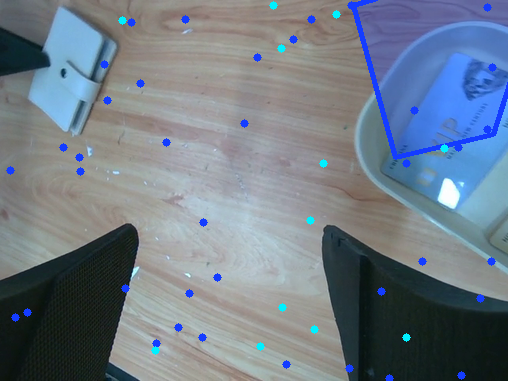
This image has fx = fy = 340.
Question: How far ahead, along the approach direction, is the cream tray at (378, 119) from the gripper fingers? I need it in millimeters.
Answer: 93

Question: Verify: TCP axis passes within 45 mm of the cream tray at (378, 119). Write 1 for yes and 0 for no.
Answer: 0

